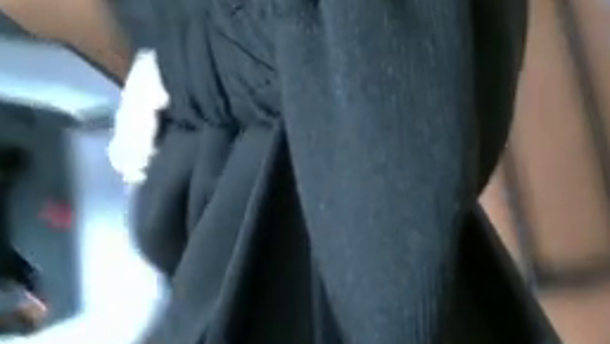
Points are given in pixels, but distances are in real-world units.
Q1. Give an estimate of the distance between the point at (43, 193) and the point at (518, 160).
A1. 734 millimetres

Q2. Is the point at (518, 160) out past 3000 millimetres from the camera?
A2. no

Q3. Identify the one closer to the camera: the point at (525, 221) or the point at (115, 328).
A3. the point at (115, 328)

